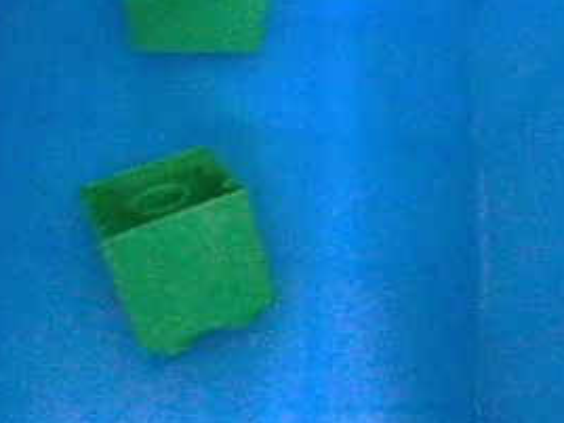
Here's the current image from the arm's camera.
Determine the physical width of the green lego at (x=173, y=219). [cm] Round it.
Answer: 3 centimeters.
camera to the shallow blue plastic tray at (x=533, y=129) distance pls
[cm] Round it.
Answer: 17 centimeters.
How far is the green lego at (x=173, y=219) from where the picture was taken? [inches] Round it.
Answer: 7 inches.
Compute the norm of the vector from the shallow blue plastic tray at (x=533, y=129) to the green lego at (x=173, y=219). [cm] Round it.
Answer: 8 centimeters.
